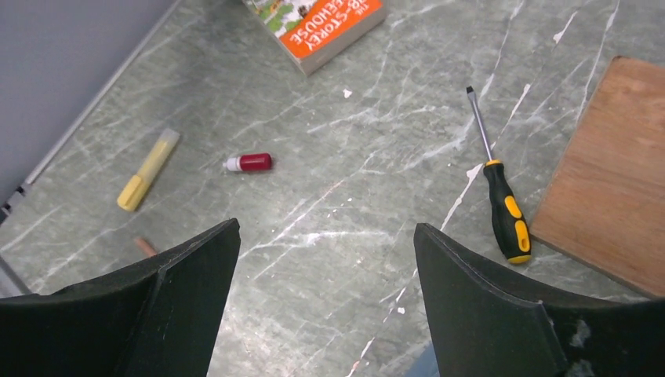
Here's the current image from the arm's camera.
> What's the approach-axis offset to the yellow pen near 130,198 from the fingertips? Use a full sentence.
The yellow pen near 130,198 lies ahead of the gripper tips, along the gripper axis, by 0.181 m.
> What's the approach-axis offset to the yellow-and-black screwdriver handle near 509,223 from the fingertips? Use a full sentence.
The yellow-and-black screwdriver handle near 509,223 lies ahead of the gripper tips, along the gripper axis, by 0.098 m.
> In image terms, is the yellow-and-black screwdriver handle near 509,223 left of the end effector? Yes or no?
no
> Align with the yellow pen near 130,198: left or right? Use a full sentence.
The yellow pen near 130,198 lies to the gripper's left.
